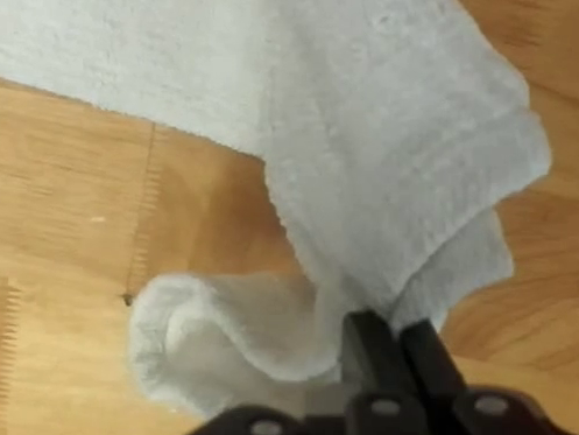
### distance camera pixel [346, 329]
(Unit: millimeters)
Approx. 163 millimeters

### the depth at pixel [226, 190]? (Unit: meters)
Approx. 0.345 meters

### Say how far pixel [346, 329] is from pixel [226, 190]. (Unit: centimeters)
Approx. 18.8 centimeters

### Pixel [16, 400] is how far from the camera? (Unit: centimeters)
Approx. 36.5 centimeters

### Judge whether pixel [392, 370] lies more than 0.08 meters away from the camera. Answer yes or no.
Yes

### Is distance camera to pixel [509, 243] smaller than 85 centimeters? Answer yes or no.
Yes

